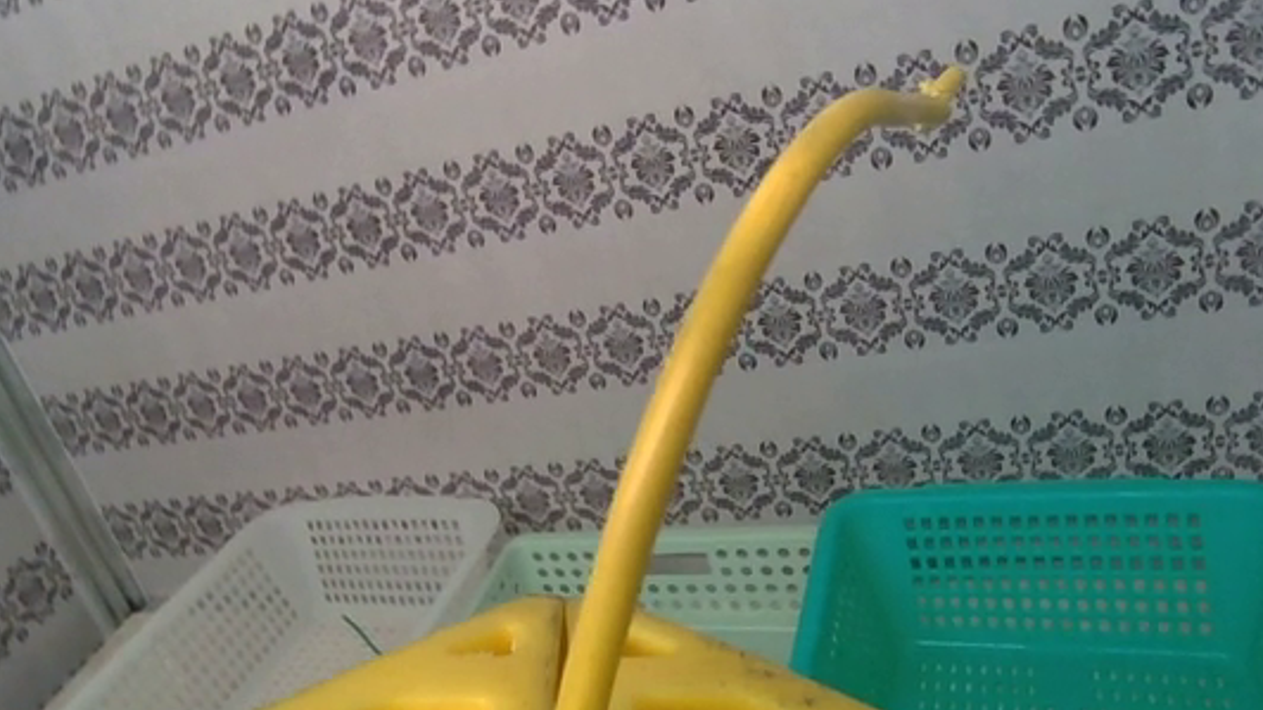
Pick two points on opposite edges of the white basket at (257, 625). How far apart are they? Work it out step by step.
Actual size ≈ 33.6 cm
Opposite edges: (71, 693), (496, 508)
Size in the image = √((496 - 71)² + (693 - 508)²) = 464 px
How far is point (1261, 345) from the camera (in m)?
0.585
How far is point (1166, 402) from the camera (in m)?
0.617
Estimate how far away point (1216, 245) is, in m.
0.568
